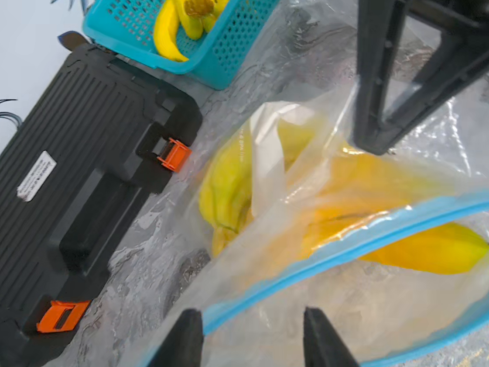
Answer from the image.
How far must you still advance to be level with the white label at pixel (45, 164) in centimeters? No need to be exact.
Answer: About 30 cm along the axis.
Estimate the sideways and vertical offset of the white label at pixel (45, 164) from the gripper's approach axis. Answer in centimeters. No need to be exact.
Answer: Move 29 cm to the left and 10 cm down.
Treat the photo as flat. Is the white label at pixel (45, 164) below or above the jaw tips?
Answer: The white label at pixel (45, 164) appears above the jaw tips in the photo.
